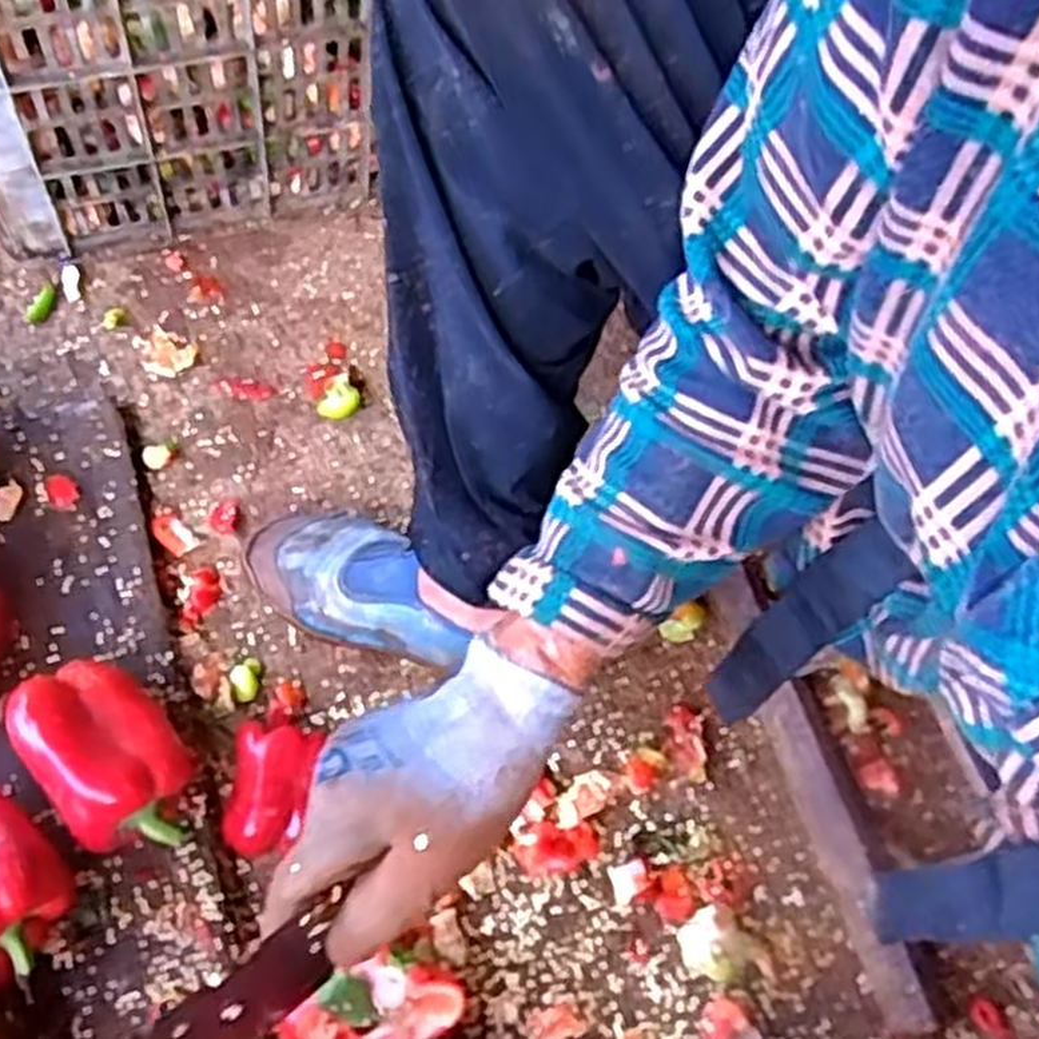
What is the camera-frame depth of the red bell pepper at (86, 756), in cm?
62.9
